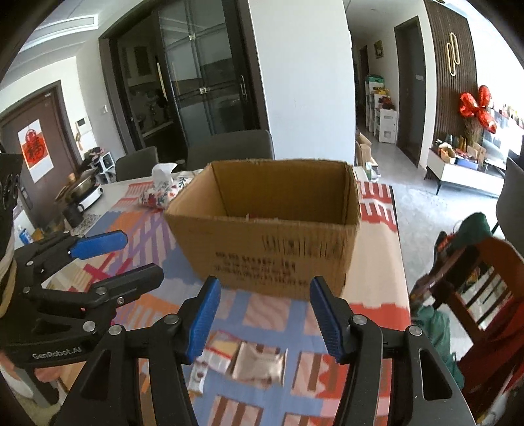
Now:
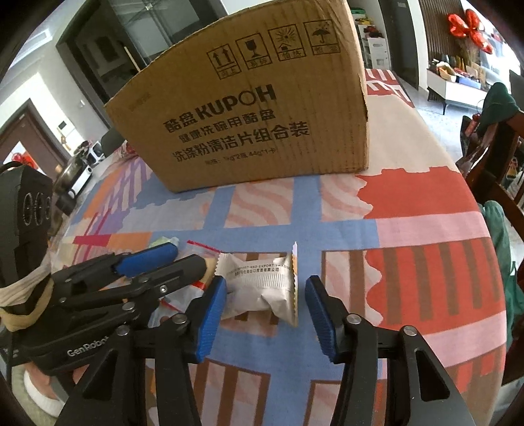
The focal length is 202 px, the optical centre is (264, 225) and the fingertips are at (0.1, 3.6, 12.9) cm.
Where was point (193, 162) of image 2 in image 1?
[226, 274]
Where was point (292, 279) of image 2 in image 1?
[283, 366]
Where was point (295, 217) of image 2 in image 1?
[288, 327]
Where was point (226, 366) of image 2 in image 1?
[239, 402]
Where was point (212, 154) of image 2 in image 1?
[242, 276]
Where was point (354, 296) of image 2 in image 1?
[312, 376]
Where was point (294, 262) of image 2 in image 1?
[285, 358]
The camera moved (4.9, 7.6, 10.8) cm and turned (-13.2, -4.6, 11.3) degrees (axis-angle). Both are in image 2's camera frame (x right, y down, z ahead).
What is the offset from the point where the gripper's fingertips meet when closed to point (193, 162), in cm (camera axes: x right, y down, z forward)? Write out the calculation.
Match in image 1: (226, 274)
Lens distortion: too large to triangulate
Depth: about 18.9 cm
Right of the camera: about -7.2 cm
Down from the camera: about -6.4 cm
Offset = (right, down, depth) - fingertips = (-7.2, -6.4, 18.9) - (0.1, 3.6, 12.9) = (-7.3, -10.0, 6.0) cm
Would closing now pinch that exact spot? no
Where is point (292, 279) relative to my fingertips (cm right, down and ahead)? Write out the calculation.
Match in image 1: (283, 366)
Lens distortion: too large to triangulate
Depth: about 11.0 cm
Right of the camera = (x - centre x) * depth / focal length = (292 - 264) * 11.0 / 202 = 1.5 cm
Down from the camera = (y - centre y) * depth / focal length = (279 - 225) * 11.0 / 202 = 2.9 cm
Offset = (right, down, depth) - fingertips = (1.5, 2.9, 11.0) - (0.1, 3.6, 12.9) = (1.4, -0.7, -1.9) cm
Would closing now pinch that exact spot? maybe
